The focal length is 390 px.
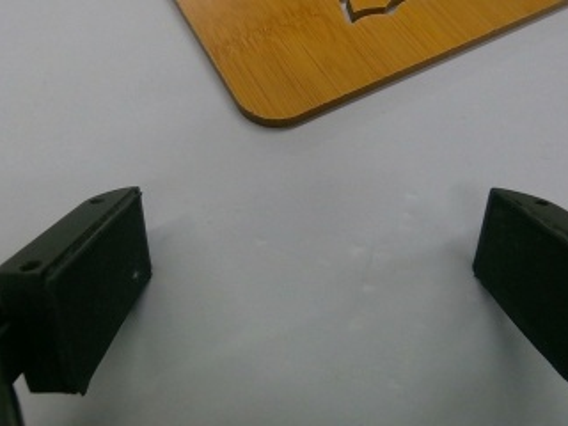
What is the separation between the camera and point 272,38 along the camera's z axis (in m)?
0.127

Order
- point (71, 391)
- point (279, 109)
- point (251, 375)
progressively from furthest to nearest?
point (279, 109), point (251, 375), point (71, 391)

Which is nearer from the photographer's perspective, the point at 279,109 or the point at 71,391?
the point at 71,391

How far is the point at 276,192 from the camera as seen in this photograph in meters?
0.110

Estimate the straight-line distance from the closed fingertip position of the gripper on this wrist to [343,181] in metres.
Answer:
0.013

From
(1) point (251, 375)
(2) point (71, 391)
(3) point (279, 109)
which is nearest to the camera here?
(2) point (71, 391)

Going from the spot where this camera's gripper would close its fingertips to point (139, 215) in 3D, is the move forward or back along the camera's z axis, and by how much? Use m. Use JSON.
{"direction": "back", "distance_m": 0.024}

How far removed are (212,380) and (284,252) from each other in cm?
3.6

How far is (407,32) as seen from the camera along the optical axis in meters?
0.128

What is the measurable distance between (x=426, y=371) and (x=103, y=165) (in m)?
0.105

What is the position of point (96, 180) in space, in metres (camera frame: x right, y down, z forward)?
(-0.054, -0.010, 0.112)

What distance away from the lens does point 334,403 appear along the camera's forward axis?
0.091 metres

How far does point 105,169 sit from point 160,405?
0.219ft

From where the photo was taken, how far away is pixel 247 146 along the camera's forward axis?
0.380 ft

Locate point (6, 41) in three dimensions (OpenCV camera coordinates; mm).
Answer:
(-95, -59, 132)

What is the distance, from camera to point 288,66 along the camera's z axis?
122mm

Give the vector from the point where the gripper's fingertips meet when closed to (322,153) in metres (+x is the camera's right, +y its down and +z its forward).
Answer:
(0.000, -0.020, 0.003)

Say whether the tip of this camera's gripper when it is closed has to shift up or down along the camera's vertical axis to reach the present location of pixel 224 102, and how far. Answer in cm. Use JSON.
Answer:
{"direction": "up", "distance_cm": 3.7}

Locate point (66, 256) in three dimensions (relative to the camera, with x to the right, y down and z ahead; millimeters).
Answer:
(-36, 7, 65)

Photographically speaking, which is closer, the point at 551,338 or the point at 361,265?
the point at 551,338

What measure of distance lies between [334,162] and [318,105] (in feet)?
0.061

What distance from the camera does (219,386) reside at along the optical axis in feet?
0.303

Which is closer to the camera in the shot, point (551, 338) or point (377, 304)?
point (551, 338)

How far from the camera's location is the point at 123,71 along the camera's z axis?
0.414 feet

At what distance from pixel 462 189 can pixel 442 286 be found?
3.0 cm

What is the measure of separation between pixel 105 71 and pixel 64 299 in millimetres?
91

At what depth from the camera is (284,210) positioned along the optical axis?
0.108m
